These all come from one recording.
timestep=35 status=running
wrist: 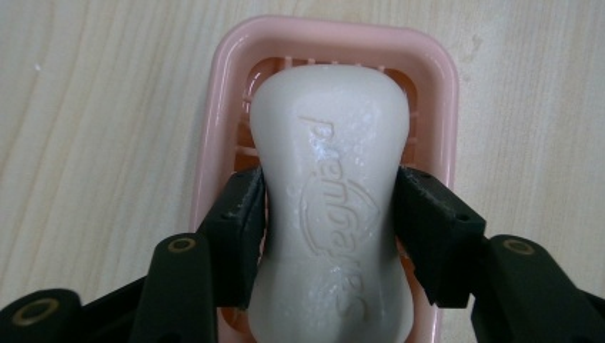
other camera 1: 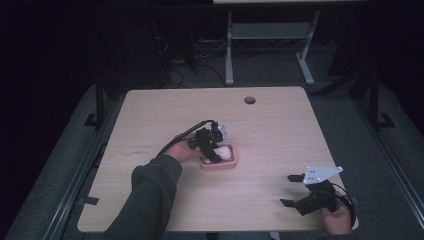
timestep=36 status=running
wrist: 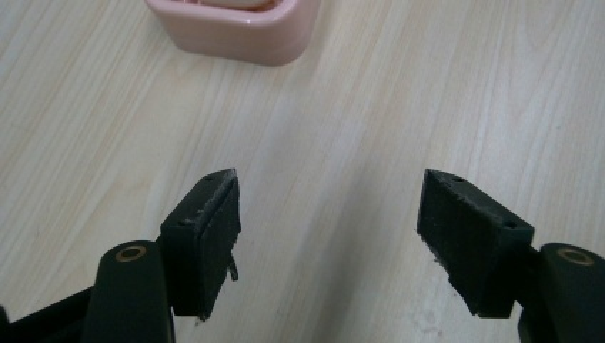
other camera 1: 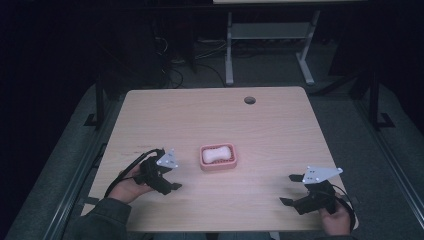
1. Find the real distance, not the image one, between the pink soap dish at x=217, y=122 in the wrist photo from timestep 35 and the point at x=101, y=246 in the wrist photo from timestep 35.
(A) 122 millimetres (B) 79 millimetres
B
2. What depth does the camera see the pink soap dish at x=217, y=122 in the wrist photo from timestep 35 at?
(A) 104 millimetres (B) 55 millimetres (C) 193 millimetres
A
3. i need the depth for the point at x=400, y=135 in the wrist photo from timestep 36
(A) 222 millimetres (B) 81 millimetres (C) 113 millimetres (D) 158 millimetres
D
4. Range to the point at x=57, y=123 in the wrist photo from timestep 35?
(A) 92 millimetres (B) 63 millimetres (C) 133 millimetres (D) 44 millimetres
C
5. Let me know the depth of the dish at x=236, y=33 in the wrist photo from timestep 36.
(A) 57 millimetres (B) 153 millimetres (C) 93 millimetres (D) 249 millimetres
B
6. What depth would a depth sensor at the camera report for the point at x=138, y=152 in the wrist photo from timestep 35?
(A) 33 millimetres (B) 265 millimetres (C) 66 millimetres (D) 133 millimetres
D
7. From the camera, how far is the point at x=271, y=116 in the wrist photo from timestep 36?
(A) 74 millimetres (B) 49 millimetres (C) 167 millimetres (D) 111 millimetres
C
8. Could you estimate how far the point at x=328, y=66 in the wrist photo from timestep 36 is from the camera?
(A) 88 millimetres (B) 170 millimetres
B
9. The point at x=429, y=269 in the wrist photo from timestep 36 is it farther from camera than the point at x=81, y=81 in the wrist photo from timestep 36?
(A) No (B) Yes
A
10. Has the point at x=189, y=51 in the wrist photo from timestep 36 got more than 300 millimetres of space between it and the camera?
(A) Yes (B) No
B
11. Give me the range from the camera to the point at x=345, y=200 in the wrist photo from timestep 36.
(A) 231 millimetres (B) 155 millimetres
B
